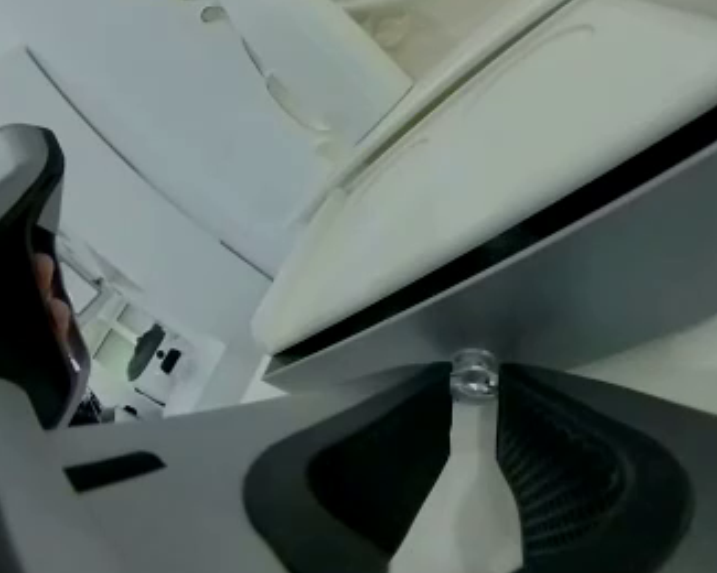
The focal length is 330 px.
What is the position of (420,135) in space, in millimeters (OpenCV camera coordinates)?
(35, -96, 196)

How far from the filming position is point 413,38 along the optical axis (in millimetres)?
268

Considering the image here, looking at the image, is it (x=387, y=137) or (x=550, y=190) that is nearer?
(x=550, y=190)

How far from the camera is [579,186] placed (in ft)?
0.221

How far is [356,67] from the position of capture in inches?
9.80

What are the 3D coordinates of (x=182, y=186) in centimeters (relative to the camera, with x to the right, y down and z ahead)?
(-47.6, -23.8, 87.1)

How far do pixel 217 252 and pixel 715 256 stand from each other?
3.752 ft

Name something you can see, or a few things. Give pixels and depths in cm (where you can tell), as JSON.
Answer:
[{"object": "drawer", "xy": [660, 232], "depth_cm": 6.2}, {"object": "small clear knob", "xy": [471, 373]}]

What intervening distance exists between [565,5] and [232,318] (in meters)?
1.133

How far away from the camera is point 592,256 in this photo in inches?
3.03

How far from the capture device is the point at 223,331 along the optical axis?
109.3cm

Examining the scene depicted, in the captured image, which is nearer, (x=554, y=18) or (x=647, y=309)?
(x=647, y=309)

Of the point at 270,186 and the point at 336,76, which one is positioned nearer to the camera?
the point at 336,76

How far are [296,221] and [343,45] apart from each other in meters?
0.208

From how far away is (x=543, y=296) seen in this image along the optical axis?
0.092 metres

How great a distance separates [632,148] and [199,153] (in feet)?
2.581

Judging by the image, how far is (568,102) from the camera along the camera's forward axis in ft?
0.239

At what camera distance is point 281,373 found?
0.184m
